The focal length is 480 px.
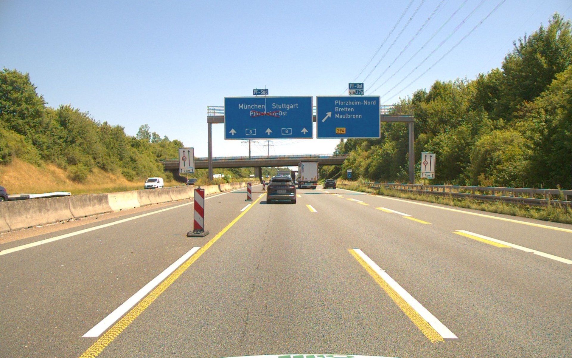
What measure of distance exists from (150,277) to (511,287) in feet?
17.8

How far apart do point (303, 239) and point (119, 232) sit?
17.0 ft

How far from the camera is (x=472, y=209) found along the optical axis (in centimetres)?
2619

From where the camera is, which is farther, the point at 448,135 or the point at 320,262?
the point at 448,135

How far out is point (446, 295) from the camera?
652 centimetres

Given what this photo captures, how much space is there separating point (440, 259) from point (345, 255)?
73.1 inches

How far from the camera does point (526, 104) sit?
1501 inches

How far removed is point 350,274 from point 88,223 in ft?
36.9

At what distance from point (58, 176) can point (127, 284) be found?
68751 mm

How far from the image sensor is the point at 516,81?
45760mm

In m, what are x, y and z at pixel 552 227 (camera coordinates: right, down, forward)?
(8.96, 1.67, 16.47)

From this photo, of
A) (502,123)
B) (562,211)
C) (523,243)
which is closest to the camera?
(523,243)

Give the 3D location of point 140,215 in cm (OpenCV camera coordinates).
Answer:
(-611, 153, 1955)

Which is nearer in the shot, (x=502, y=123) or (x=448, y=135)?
(x=502, y=123)

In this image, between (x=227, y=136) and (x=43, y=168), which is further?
(x=43, y=168)

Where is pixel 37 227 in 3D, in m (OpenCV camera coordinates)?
(-7.63, 1.48, 14.51)

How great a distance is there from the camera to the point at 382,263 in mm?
8884

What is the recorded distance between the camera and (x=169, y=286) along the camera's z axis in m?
6.78

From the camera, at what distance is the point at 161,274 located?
7562 millimetres

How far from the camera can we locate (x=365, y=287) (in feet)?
22.7

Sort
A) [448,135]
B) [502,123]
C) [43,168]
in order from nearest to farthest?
[502,123] < [448,135] < [43,168]

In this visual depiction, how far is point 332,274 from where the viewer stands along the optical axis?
7.87 m

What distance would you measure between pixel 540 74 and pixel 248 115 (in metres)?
27.4
